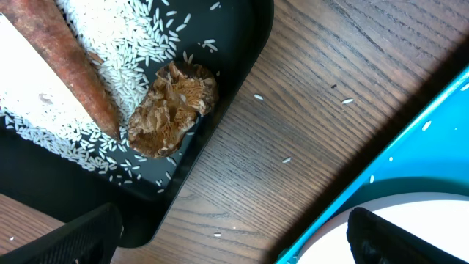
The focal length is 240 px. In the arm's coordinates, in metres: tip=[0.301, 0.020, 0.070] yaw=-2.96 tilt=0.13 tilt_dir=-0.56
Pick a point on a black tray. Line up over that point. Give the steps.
Black tray: at (46, 182)
Where the gripper would land: (244, 140)
Offset right in the image ≈ -0.144 m
Offset up in the image ≈ -0.031 m
Image right, in the arm's axes = (cos(yaw), sin(yaw)) = (cos(-2.96), sin(-2.96)) = (-0.984, -0.181)
Image up, in the arm's axes = (-sin(yaw), cos(yaw)) = (0.181, -0.984)
Move = offset right * image right + offset up * image up = -0.144 * (-0.984, -0.181) + (-0.031) * (0.181, -0.984) = (0.136, 0.057) m
New position = tip + move = (0.301, 0.020) + (0.136, 0.057) = (0.437, 0.077) m
Distance to move = sqrt(0.136^2 + 0.057^2) = 0.147 m
Already lined up (within 0.02 m)? 0.147 >= 0.02, so no
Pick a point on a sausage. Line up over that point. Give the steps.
Sausage: at (34, 17)
Where the gripper would land: (244, 140)
Offset right in the image ≈ -0.113 m
Offset up in the image ≈ 0.078 m
Image right, in the arm's axes = (cos(yaw), sin(yaw)) = (cos(-2.96), sin(-2.96)) = (-0.984, -0.181)
Image up, in the arm's axes = (-sin(yaw), cos(yaw)) = (0.181, -0.984)
Move = offset right * image right + offset up * image up = -0.113 * (-0.984, -0.181) + 0.078 * (0.181, -0.984) = (0.125, -0.056) m
New position = tip + move = (0.301, 0.020) + (0.125, -0.056) = (0.426, -0.036) m
Distance to move = sqrt(0.125^2 + (-0.056)^2) = 0.137 m
Already lined up (within 0.02 m)? 0.137 >= 0.02, so no
